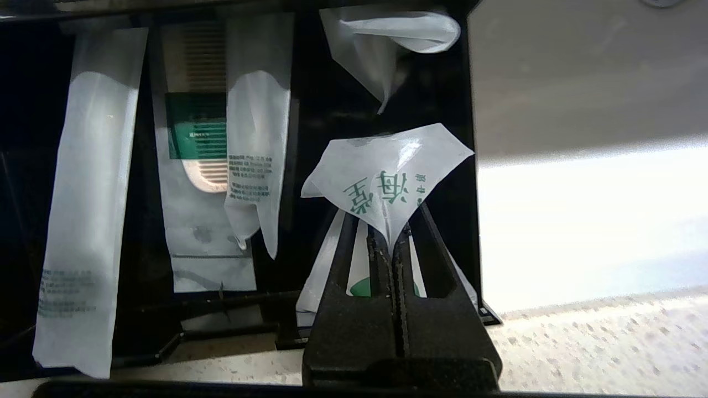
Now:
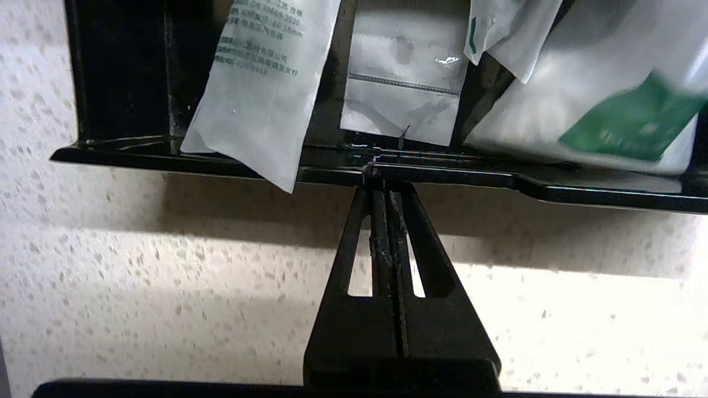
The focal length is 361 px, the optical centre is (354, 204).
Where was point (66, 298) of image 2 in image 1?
out of view
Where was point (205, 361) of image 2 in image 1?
out of view
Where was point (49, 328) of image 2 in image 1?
out of view
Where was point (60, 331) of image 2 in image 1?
out of view
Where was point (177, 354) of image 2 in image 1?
out of view
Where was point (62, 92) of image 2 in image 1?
out of view
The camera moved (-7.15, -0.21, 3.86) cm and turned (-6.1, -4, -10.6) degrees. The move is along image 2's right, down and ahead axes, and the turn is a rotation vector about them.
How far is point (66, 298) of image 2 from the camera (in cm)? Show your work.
Same point in image 1: out of view, so can't triangulate
Estimated depth ~ 17.4 cm
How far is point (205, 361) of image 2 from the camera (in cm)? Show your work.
Same point in image 1: out of view, so can't triangulate
Estimated depth ~ 17.6 cm
